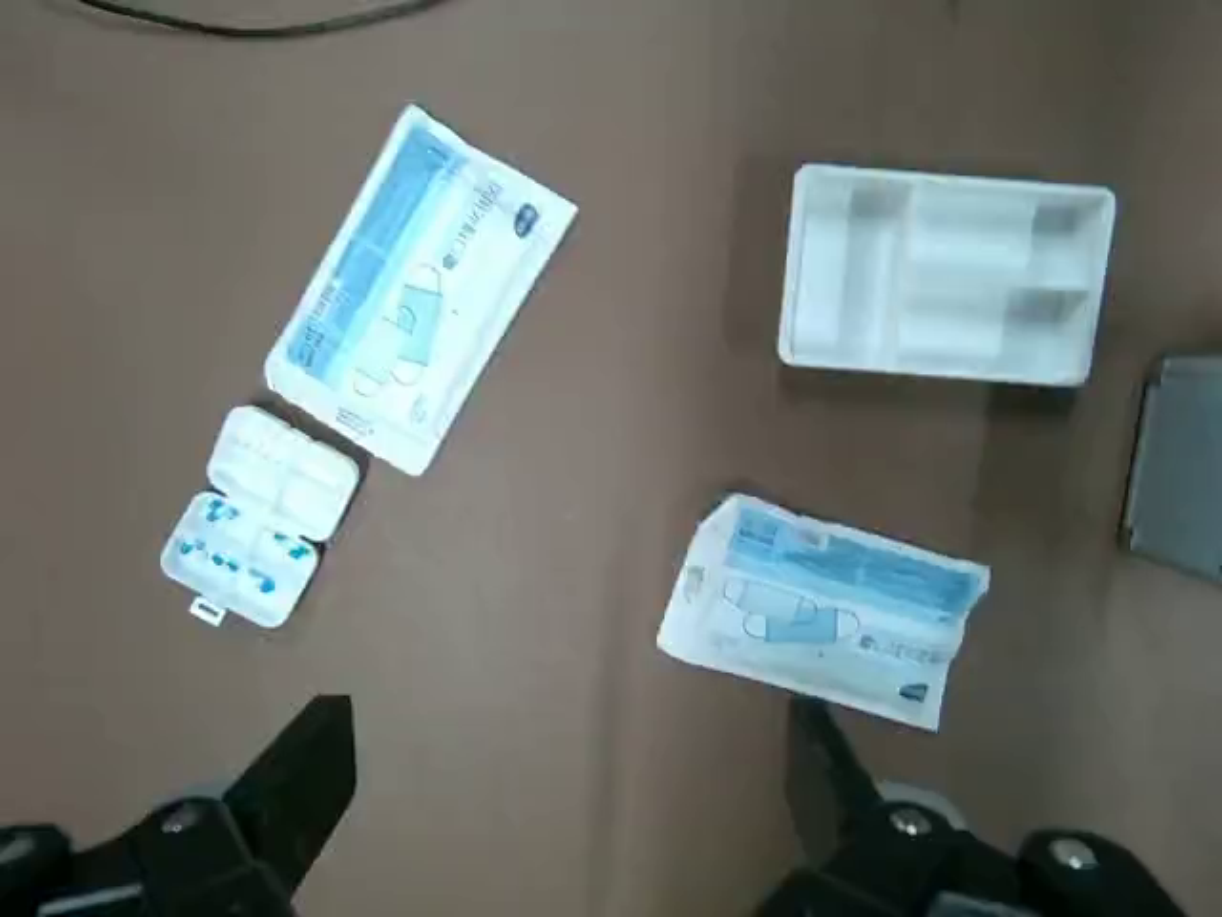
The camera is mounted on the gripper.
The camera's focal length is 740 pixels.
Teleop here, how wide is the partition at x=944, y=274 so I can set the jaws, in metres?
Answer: 0.15 m
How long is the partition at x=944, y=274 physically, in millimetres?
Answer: 238 mm
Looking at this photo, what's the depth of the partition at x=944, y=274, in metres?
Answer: 0.57 m
